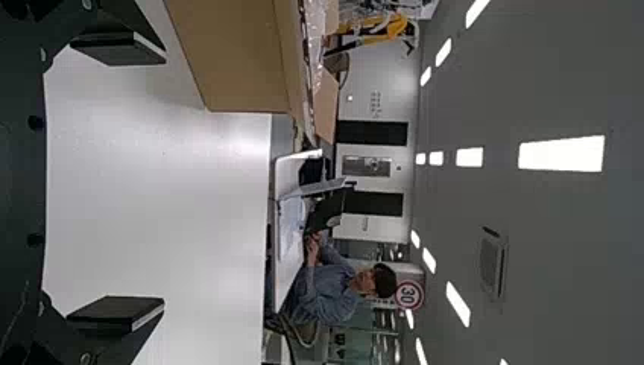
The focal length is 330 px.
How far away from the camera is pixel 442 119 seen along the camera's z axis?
7.14 metres

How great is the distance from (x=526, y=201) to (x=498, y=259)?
84.7 cm

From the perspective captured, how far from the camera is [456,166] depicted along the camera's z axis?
6.01 metres

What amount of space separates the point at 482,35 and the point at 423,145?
15.152 feet

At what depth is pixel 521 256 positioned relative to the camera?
3.42m

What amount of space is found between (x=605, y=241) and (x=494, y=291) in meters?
1.88

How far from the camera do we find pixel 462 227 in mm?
5417

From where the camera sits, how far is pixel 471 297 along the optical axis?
479.4 cm

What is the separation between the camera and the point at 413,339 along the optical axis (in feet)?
28.63

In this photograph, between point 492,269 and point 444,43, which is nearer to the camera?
point 492,269

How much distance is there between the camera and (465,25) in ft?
19.10

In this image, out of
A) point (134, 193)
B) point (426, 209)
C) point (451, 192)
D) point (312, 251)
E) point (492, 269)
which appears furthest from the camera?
point (426, 209)

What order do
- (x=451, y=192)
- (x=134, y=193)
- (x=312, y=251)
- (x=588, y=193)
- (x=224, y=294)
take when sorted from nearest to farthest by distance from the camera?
(x=134, y=193) < (x=224, y=294) < (x=312, y=251) < (x=588, y=193) < (x=451, y=192)

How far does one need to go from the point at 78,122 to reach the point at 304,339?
2.24m

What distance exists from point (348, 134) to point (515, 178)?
7.22m

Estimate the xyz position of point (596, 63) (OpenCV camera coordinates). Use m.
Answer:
(2.076, -0.897, 2.470)

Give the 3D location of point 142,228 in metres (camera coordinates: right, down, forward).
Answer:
(-0.173, 0.046, 0.313)

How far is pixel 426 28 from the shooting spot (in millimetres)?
9529

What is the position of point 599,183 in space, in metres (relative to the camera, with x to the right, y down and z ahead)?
(2.004, 0.014, 2.356)

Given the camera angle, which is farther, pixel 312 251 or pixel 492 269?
pixel 492 269

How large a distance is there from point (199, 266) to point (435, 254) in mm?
7321

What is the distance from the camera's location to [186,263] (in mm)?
395

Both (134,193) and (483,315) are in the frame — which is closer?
(134,193)
